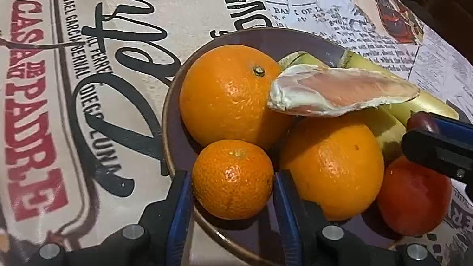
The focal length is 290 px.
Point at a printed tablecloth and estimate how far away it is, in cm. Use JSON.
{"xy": [47, 84], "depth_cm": 19.4}
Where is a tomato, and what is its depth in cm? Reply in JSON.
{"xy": [412, 198], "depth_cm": 12.8}
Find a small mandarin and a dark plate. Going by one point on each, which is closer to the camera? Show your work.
Small mandarin: pixel (231, 179), depth ≈ 11.1 cm
Dark plate: pixel (172, 103), depth ≈ 17.6 cm
Compare the depths: 11.1 < 17.6
Closer to the camera: small mandarin
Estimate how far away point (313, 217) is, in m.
0.09
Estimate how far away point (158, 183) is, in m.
0.16
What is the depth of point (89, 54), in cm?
22.7
